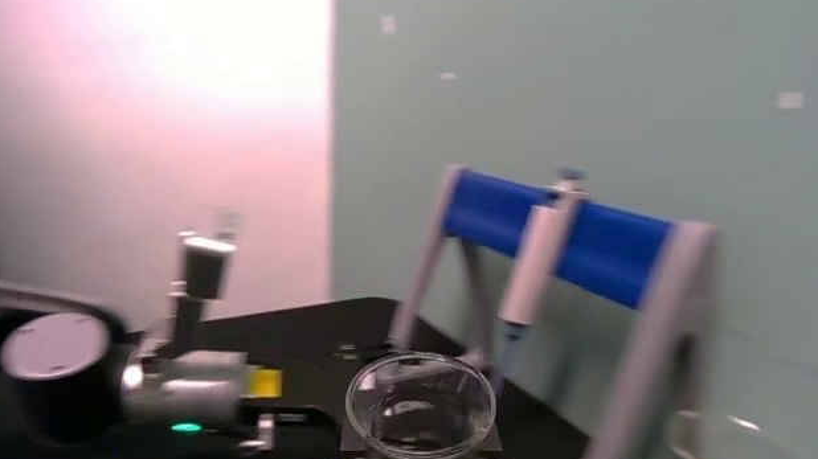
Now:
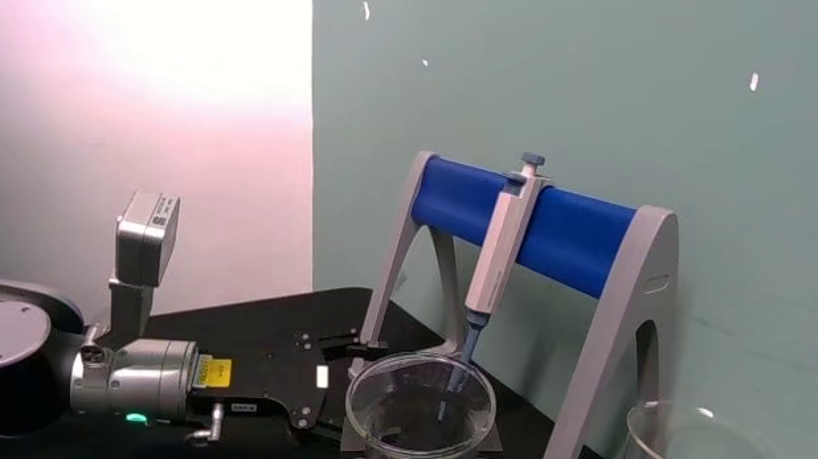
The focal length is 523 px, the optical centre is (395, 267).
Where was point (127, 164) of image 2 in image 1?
[153, 175]
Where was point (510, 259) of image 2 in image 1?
[548, 272]
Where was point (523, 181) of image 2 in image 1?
[557, 195]
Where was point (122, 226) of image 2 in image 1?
[189, 241]
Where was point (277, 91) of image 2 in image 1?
[299, 103]
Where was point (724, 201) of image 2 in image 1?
[760, 215]
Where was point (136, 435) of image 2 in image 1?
[177, 444]
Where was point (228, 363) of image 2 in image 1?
[278, 373]
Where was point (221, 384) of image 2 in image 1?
[270, 394]
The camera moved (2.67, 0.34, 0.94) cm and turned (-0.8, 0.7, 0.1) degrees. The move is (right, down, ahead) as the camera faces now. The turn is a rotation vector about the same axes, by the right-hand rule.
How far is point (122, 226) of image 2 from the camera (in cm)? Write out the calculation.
In image 1: (189, 241)
Lens distortion: small
With the camera's turn undone = (189, 241) rotated by (0.8, -0.7, -0.1) degrees = (181, 234)
Shift in x = 181 - 122 = 59 px
Pixels from centre = 181 - 395 = -214 px
Depth = (focal length * move right - pixels from centre * move ahead) / shift = (523 * 2.67 - (-214) * 0.94) / 59 = (1396.41 - (-201.16)) / 59 = 1597.57 / 59 = 27.1 cm
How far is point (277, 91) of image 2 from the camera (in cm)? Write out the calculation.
In image 1: (299, 103)
Lens distortion: small
With the camera's turn undone = (299, 103) rotated by (0.8, -0.7, -0.1) degrees = (292, 95)
Shift in x = 292 - 277 = 15 px
Pixels from centre = 292 - 395 = -103 px
Depth = (focal length * move right - pixels from centre * move ahead) / shift = (523 * 2.67 - (-103) * 0.94) / 15 = (1396.41 - (-96.82)) / 15 = 1493.23 / 15 = 99.5 cm
